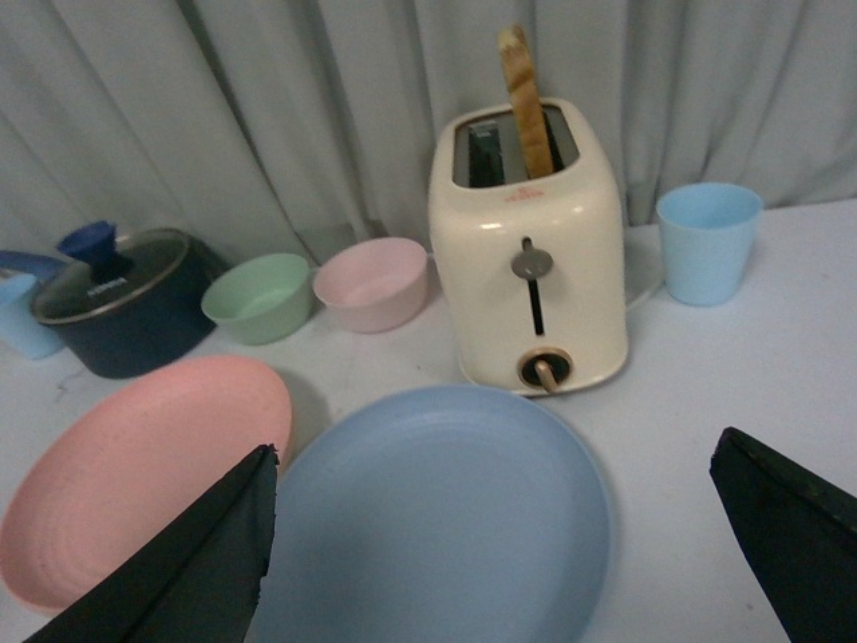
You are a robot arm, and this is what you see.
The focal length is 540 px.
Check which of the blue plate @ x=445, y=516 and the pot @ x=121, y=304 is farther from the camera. Given the blue plate @ x=445, y=516 and the pot @ x=121, y=304, the farther one from the lens is the pot.
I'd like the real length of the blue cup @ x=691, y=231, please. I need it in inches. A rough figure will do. The overall length of the blue cup @ x=691, y=231 works out to 4 inches.
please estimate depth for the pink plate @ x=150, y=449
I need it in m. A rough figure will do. The z-distance from the camera to the pink plate @ x=150, y=449 is 0.46 meters.
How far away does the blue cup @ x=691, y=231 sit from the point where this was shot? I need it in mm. The range from the camera to the blue cup @ x=691, y=231 is 403 millimeters.
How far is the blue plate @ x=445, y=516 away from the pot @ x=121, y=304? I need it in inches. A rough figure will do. The vector from the blue plate @ x=445, y=516 to the pot @ x=121, y=304 has a length of 15 inches.
